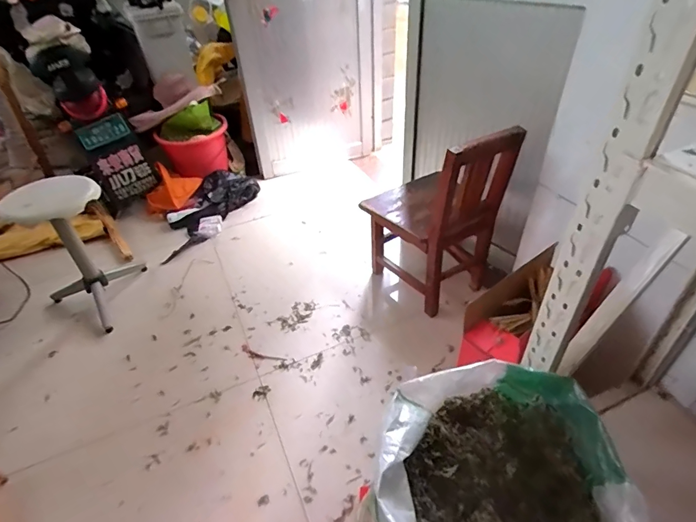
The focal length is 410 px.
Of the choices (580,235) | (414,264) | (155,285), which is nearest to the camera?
(580,235)

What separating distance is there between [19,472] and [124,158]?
1.183 meters

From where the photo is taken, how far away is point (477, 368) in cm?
55.2

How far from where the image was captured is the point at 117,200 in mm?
1839

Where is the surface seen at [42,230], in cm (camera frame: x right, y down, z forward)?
(-122.6, -12.1, 162.3)

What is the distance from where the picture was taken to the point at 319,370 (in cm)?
123.0

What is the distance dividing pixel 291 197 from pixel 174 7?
1.074m

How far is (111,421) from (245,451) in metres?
0.408

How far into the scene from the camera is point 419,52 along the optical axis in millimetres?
1380

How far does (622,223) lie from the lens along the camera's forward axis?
47.2cm

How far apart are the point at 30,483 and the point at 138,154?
1.233 metres

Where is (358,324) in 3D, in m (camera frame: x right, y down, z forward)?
(0.032, 0.205, 1.341)

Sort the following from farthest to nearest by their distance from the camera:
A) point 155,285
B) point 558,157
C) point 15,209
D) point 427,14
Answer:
point 155,285, point 427,14, point 15,209, point 558,157

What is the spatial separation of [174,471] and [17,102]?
6.468 feet

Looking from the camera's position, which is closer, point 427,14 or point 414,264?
point 427,14

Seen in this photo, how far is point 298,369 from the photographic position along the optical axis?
1.238 meters

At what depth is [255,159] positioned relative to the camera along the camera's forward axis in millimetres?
2260

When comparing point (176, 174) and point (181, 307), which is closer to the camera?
point (181, 307)

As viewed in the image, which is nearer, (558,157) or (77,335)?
(558,157)

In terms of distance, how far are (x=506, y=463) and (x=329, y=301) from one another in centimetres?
94.3

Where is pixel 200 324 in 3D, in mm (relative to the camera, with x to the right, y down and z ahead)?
(-495, 215, 1372)

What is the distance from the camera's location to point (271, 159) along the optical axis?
217.1cm

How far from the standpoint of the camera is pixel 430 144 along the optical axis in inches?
60.51
